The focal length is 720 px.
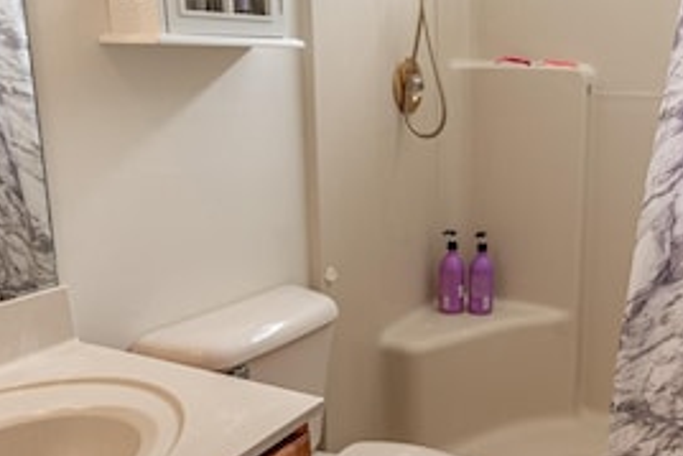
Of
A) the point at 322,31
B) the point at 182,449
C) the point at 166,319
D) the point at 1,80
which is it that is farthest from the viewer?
the point at 322,31

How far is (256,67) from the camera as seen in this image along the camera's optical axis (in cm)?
162

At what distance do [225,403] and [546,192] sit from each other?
158cm

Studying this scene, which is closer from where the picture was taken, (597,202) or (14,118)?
(14,118)

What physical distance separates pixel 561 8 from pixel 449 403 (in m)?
1.33

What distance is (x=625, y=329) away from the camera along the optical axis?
4.62 feet

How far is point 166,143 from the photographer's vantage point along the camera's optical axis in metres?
1.45

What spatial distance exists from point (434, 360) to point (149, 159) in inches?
43.2

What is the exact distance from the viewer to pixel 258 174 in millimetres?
1672

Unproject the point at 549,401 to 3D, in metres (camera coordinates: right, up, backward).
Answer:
(0.72, -0.59, -2.37)

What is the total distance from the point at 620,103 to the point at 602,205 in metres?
0.34

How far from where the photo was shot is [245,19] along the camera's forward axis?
142 centimetres

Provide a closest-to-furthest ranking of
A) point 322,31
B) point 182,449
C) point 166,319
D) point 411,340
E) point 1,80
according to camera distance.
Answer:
1. point 182,449
2. point 1,80
3. point 166,319
4. point 322,31
5. point 411,340

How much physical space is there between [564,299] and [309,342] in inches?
44.4

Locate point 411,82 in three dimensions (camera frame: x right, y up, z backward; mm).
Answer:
(219, 428, -2109)

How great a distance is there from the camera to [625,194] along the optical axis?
88.5 inches

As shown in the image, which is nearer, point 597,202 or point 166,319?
point 166,319

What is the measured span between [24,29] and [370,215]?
1.04 metres

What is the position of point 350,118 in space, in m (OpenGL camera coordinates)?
(0.04, 0.29, -1.92)

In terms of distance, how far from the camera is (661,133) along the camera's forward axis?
51.2 inches

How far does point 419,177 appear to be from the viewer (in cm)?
227

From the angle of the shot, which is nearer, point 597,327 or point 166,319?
point 166,319

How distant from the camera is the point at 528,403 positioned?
236 centimetres
